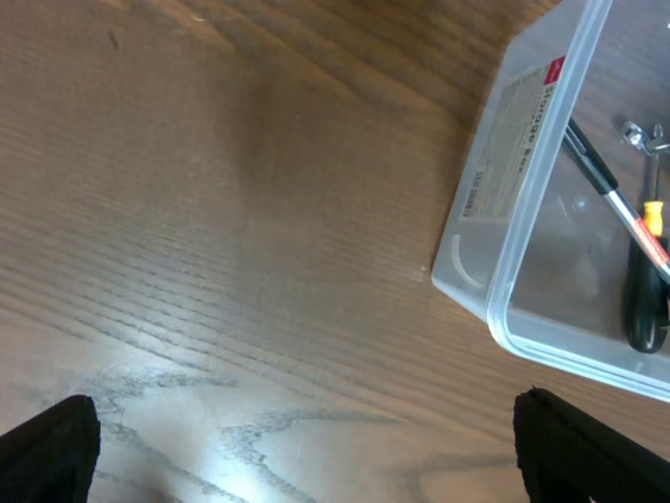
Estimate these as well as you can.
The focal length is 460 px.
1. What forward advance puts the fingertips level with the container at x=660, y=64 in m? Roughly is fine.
0.25 metres or so.
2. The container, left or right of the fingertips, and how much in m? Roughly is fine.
0.22 metres right, roughly.
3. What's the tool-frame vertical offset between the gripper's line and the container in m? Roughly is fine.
Move 0.05 metres up.
